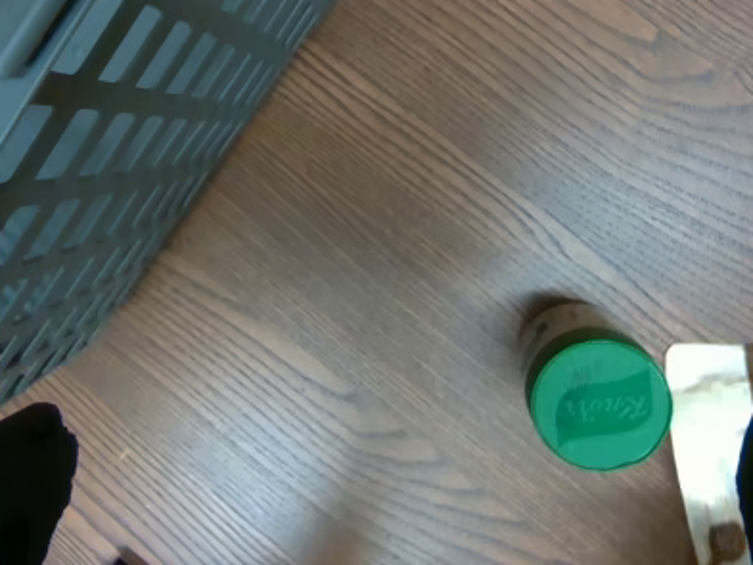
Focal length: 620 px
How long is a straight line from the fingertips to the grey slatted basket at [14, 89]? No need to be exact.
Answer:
0.11 m
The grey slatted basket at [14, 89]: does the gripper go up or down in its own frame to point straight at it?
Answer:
up
